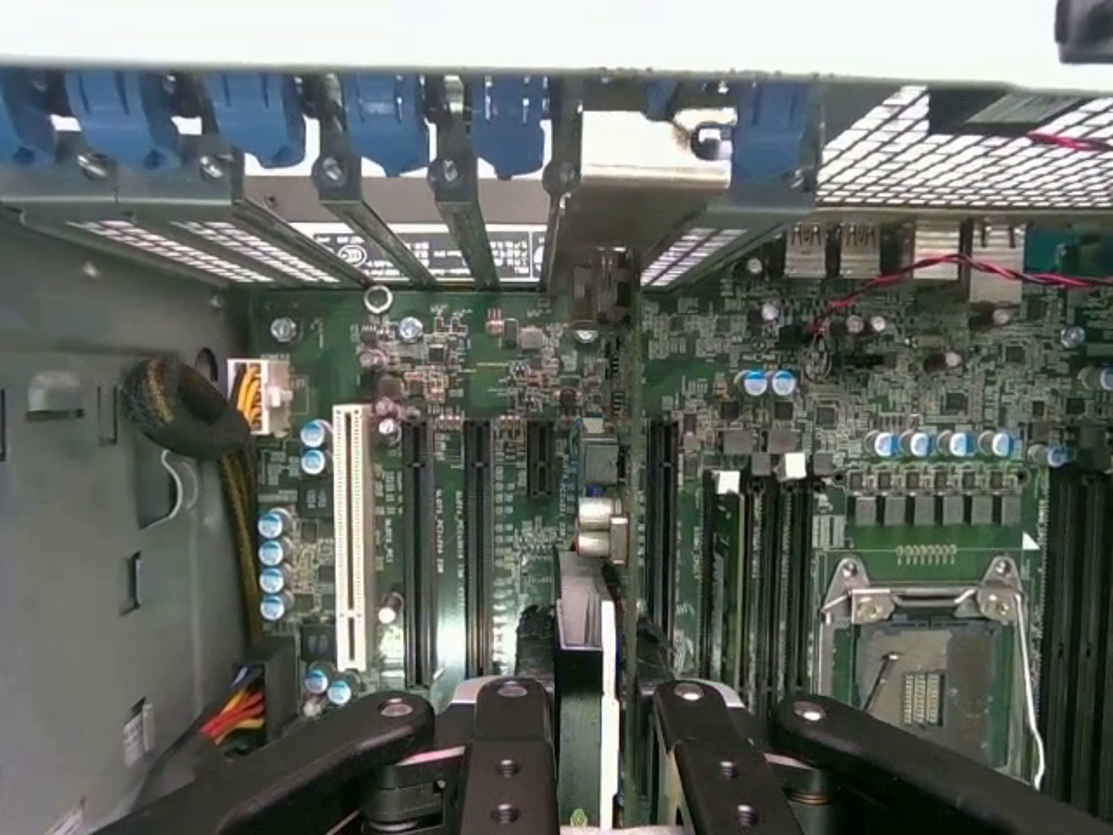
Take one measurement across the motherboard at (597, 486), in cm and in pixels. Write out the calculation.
Actual size ≈ 27.8 cm
Edges: (259, 456), (1053, 527)
Apparent size = sqrt((1053 - 259)^2 + (527 - 456)^2) = 797 px
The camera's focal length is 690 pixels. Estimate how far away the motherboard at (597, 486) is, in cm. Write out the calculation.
Depth = focal length * actual size / apparent size = 690 * 27.8 / 797 = 24.1 cm
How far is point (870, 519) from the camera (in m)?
0.232
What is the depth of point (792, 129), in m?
0.108
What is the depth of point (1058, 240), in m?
0.227
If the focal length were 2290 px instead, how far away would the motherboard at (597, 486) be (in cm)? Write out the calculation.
Depth = focal length * actual size / apparent size = 2290 * 27.8 / 797 = 79.9 cm
